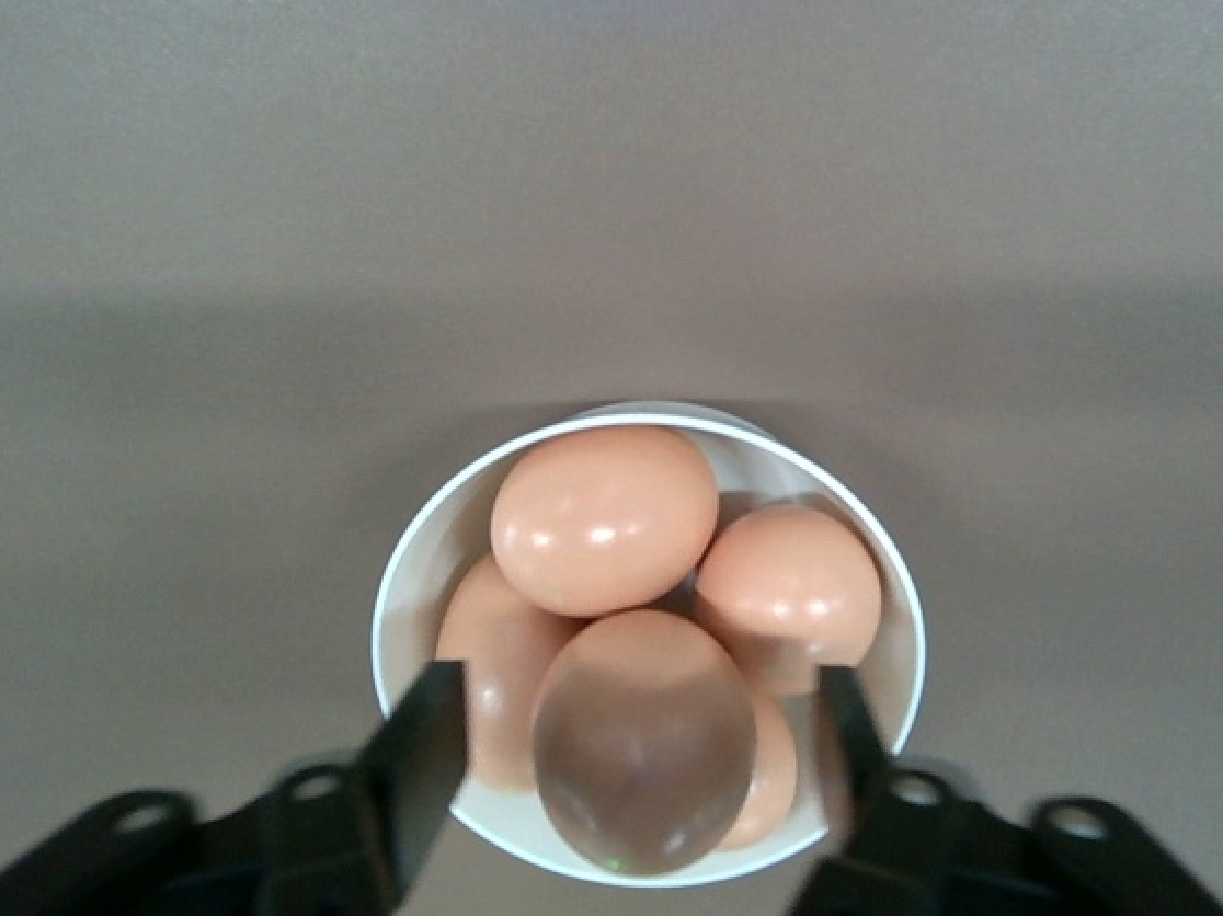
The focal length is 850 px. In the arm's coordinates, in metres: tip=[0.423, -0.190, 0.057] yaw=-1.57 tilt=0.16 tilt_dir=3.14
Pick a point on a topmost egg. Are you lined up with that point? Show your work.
Topmost egg: at (645, 741)
Going straight down, the gripper lands at: (646, 702)
Error right in the picture: about 0.000 m
Error up in the picture: about -0.002 m
Picture right, in the arm's axes = (cos(yaw), sin(yaw)) = (cos(-1.57), sin(-1.57)) = (0.001, -1.000)
Picture up, in the arm's axes = (-sin(yaw), cos(yaw)) = (1.000, 0.001)
Move = error right * picture right + error up * picture up = 0.000 * (0.001, -1.000) + (-0.002) * (1.000, 0.001) = (-0.002, 0.000) m
New position = tip + move = (0.423, -0.190) + (-0.002, 0.000) = (0.421, -0.190) m
Length of the move = sqrt((-0.002)^2 + 0.000^2) = 0.002 m
Lined up (within 0.02 m)? 0.002 < 0.02, so yes
